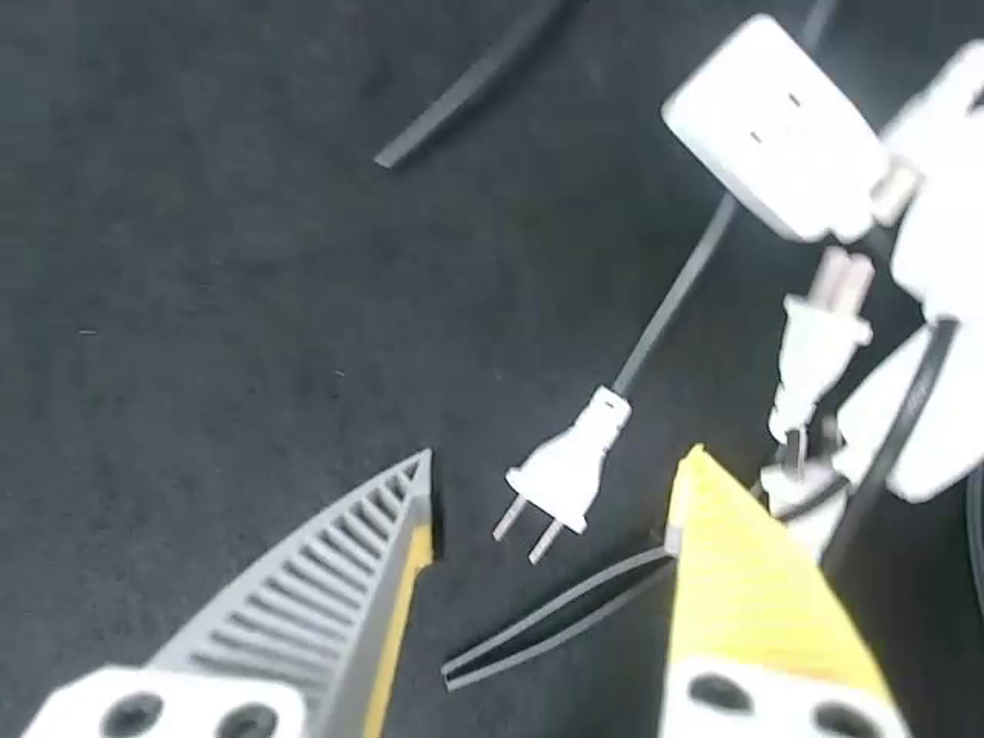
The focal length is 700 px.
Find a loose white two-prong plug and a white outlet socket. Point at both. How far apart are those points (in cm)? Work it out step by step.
Loose white two-prong plug: at (560, 482), depth ≈ 19.3 cm
White outlet socket: at (774, 129), depth ≈ 16.7 cm
Gap across the image ≈ 10.0 cm
Depth gap = 19.3 − 16.7 = 2.6 cm
Total distance = √(gap across the image² + depth gap²) = √(10.0² + 2.6²) = 10.3 cm
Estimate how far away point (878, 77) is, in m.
0.18
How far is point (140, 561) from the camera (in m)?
0.22
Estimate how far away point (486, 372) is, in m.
0.20
